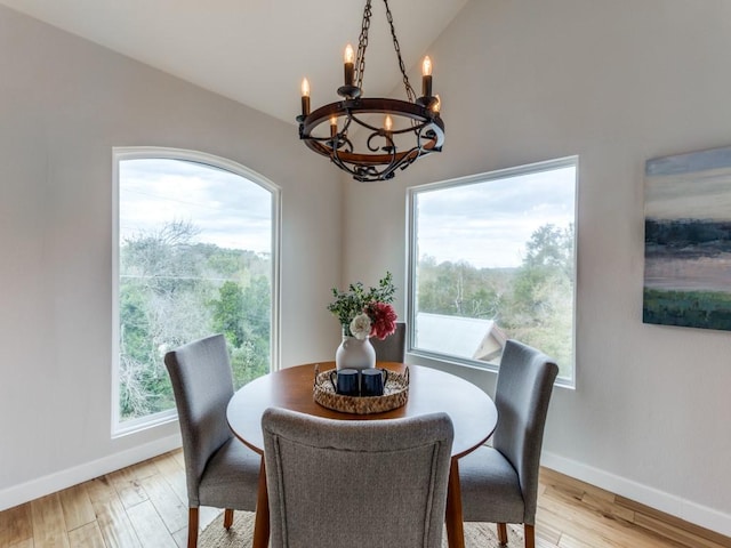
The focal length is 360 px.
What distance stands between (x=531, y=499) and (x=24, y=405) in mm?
2566

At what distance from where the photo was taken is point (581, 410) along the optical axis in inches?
88.4

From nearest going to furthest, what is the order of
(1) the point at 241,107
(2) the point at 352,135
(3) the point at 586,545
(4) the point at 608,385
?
(3) the point at 586,545 → (4) the point at 608,385 → (1) the point at 241,107 → (2) the point at 352,135

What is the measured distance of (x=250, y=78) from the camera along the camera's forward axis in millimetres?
2756

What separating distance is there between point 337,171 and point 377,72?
970 mm

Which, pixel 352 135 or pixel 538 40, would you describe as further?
pixel 352 135

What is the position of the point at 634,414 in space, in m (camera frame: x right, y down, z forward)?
(1.53, 0.80, 2.06)

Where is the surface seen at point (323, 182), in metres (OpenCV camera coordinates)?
(-0.41, -0.90, 3.55)

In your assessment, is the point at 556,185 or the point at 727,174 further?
the point at 556,185

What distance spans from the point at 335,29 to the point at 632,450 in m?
3.36

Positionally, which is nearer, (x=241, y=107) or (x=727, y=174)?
(x=727, y=174)

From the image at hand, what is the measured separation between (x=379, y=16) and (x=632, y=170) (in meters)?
2.00

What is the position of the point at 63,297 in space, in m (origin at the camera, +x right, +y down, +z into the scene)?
(-1.74, 0.14, 2.10)

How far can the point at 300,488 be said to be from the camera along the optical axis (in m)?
0.88

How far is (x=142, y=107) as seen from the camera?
7.80 feet

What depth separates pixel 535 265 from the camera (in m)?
2.51

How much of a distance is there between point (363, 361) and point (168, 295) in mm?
1714

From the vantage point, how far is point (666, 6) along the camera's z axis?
1.95m

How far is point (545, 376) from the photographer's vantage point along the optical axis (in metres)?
1.41

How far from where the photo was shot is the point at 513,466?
1520 mm

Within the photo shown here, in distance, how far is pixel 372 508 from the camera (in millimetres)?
867

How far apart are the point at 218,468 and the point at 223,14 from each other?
2592 mm

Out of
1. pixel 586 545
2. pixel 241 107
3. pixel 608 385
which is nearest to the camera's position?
pixel 586 545
